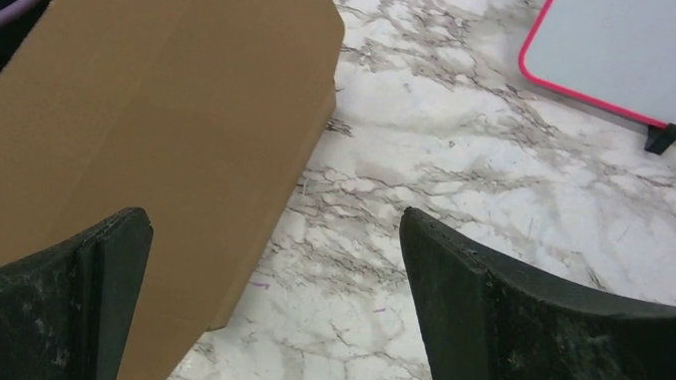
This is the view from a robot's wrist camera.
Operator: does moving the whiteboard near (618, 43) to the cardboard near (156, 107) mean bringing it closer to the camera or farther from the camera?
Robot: closer
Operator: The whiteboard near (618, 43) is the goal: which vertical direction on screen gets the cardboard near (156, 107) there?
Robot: up
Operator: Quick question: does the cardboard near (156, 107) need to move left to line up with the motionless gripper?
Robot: No
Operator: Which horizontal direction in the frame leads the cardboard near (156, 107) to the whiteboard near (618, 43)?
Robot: right
